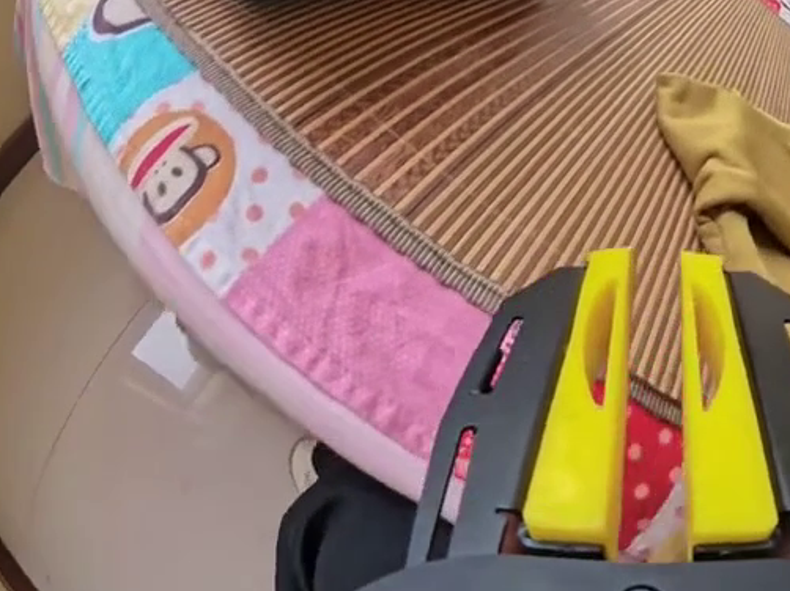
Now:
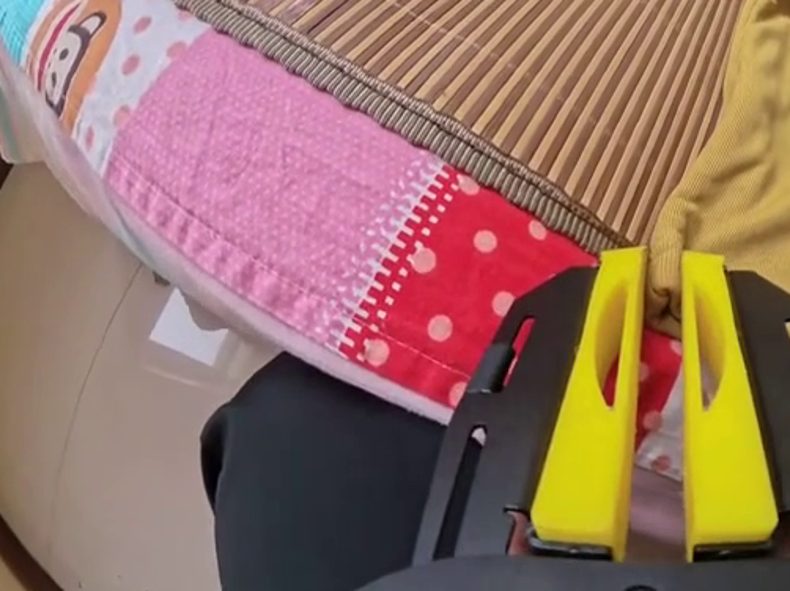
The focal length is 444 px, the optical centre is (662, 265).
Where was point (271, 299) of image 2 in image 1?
[389, 424]
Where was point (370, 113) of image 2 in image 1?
[459, 291]
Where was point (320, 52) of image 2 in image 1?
[419, 236]
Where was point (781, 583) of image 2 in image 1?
on the gripper
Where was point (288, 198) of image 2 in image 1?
[402, 353]
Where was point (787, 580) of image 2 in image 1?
on the gripper
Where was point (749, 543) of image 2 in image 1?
on the gripper
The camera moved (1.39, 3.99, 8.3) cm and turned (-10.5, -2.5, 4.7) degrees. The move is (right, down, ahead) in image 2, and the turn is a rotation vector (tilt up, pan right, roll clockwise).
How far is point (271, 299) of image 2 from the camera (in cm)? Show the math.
Match in image 1: (389, 424)
Lens distortion: too large to triangulate
Estimated depth: about 11.3 cm
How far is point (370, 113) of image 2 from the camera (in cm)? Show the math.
Match in image 1: (459, 291)
Lens distortion: too large to triangulate
Estimated depth: about 14.2 cm
